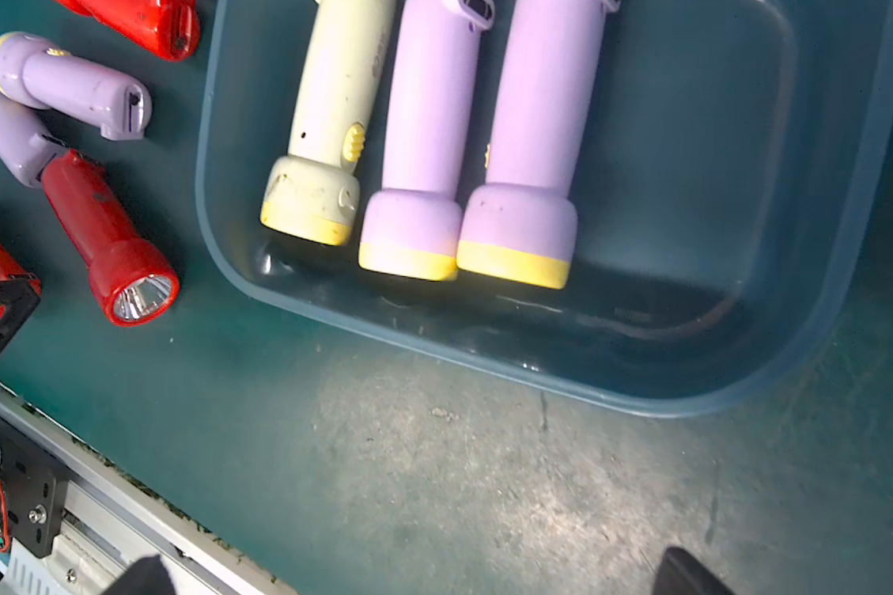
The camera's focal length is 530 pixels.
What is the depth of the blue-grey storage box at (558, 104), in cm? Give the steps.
Physical size ≈ 24.6 cm
Edges: (209, 63), (886, 144)
Apparent size = sqrt((886 - 209)^2 + (144 - 63)^2) = 682 px
Distance from the camera = focal length * physical size / apparent size = 530 * 24.6 / 682 = 19.1 cm
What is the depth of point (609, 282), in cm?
22.9
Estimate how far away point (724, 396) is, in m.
0.154
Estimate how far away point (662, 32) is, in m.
0.219
